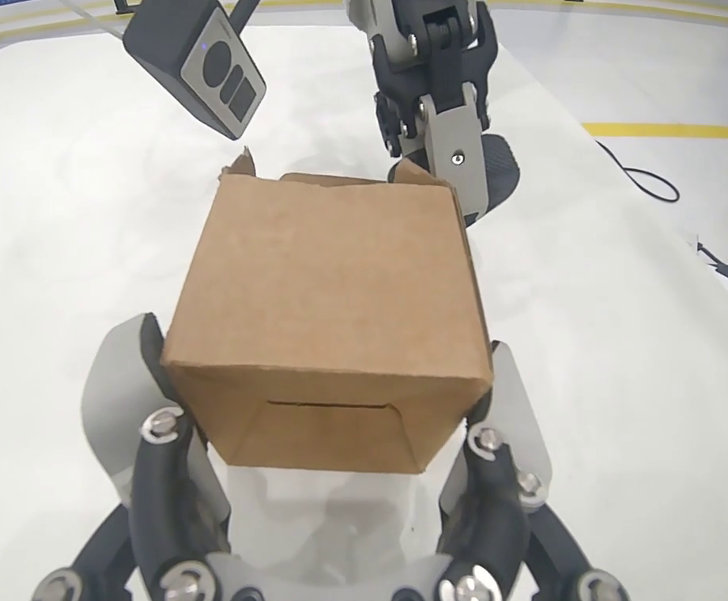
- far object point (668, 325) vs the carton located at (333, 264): point (668, 325)
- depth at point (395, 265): 112 mm
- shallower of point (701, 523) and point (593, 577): point (593, 577)
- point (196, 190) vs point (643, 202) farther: point (643, 202)
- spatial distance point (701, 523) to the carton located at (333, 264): 183 mm
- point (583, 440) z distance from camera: 168 mm
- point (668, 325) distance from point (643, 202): 124 mm
